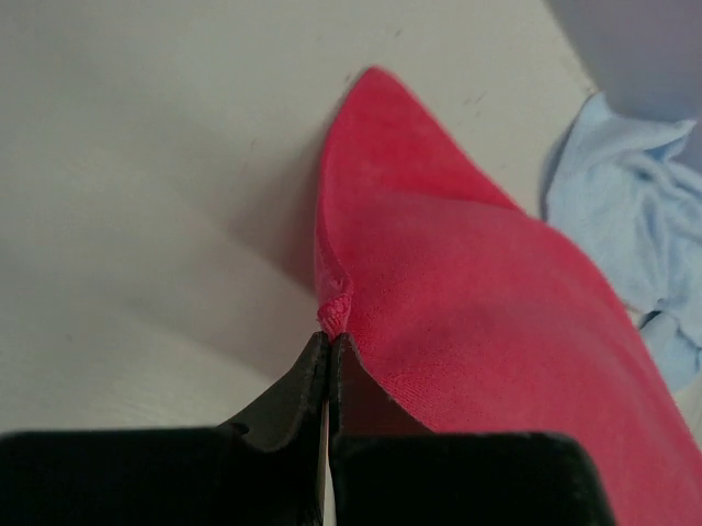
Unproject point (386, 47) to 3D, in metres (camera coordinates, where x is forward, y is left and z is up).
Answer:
(0.329, -0.022, 0.170)

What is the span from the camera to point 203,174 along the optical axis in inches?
10.52

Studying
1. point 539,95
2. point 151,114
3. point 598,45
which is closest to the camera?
point 151,114

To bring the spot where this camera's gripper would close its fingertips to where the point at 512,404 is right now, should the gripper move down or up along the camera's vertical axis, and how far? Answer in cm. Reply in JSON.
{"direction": "down", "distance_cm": 4.7}

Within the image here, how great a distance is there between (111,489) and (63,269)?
250 mm

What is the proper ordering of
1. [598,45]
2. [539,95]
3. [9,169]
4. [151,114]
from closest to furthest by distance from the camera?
[9,169]
[151,114]
[539,95]
[598,45]

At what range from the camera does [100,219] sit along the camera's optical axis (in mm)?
241

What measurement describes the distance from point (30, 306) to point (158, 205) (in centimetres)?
8.6

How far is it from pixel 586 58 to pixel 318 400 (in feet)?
1.69

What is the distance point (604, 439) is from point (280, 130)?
0.28 meters

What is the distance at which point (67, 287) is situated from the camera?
23.5 cm

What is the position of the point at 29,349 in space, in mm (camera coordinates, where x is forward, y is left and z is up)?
(228, 178, -44)

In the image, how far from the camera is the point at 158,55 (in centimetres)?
25.0

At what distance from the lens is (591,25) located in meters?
0.45

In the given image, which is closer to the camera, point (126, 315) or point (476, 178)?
point (126, 315)

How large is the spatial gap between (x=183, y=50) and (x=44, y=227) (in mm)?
130

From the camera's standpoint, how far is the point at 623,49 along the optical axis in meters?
0.45

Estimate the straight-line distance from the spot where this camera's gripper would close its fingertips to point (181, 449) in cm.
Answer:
11.6

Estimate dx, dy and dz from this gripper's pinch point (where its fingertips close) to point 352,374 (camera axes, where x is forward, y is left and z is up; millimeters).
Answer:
(-45, -7, -2)

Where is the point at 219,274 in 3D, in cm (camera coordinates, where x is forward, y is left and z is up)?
(27.6, 8.9, -0.5)

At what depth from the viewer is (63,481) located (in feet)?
0.10

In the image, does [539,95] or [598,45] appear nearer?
[539,95]

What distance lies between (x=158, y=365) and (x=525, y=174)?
36.0 centimetres

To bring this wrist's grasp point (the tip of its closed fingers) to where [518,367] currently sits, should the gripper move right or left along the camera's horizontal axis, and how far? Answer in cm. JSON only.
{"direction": "right", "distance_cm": 9.5}

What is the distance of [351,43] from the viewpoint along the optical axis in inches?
12.34

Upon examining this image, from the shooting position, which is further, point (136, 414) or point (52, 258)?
point (136, 414)

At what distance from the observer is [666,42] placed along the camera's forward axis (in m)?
0.42
